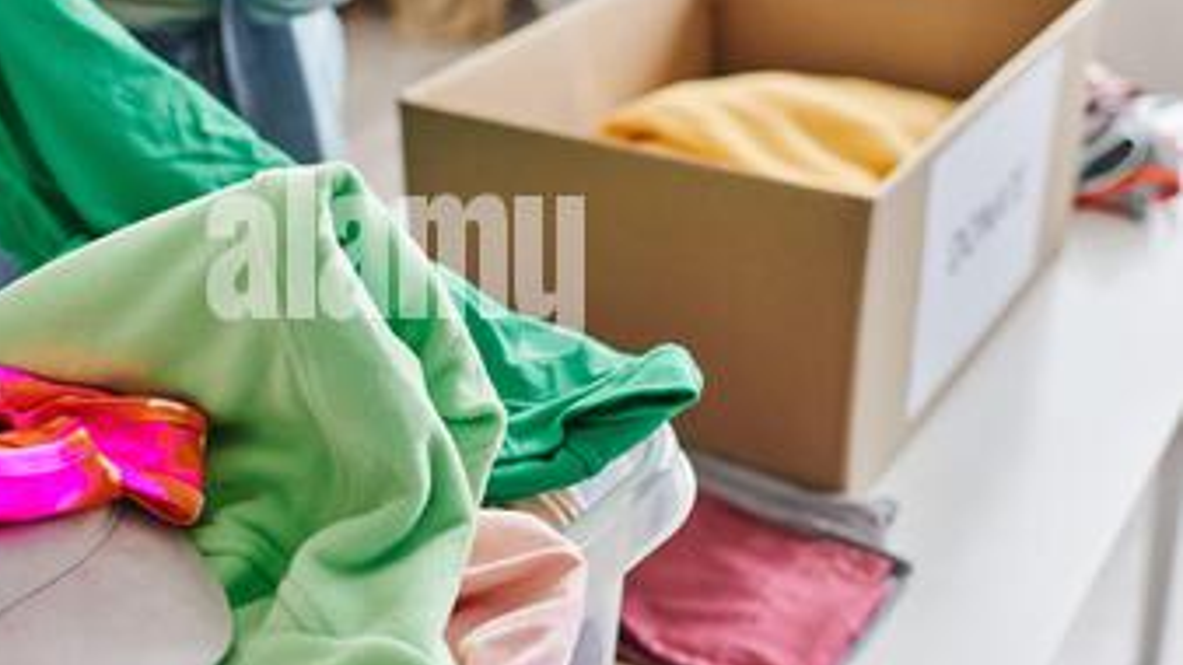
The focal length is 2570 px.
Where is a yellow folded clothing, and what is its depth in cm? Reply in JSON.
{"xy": [785, 127], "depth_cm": 194.8}
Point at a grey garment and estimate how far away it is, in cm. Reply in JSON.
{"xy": [803, 505], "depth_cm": 177.1}
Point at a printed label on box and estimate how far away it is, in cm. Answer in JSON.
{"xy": [981, 225], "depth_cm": 184.5}
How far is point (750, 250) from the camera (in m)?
1.723
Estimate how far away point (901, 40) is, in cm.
213.9
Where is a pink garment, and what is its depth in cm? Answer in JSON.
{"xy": [750, 610], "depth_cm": 170.5}
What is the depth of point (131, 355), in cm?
118.8
